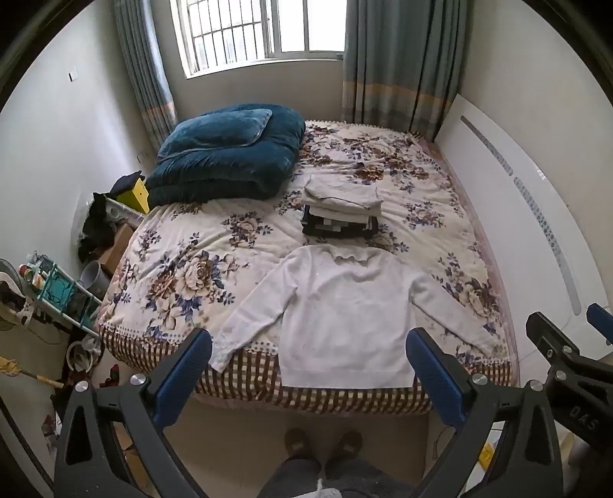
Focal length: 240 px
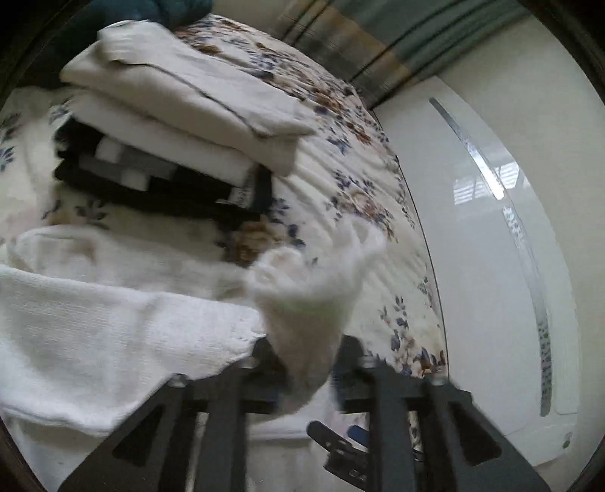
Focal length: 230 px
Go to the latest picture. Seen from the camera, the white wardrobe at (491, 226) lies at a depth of 58.2 cm.
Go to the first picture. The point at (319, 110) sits 159.0 cm from the camera.
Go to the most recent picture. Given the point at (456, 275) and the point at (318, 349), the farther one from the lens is the point at (456, 275).
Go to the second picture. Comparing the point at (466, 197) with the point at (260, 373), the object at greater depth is the point at (466, 197).
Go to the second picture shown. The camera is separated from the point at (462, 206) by 68.7 cm.
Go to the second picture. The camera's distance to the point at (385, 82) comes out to 92.8 cm.
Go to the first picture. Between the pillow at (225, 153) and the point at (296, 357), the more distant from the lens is the pillow at (225, 153).
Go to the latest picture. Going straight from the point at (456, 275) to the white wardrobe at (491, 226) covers 21.9 cm.
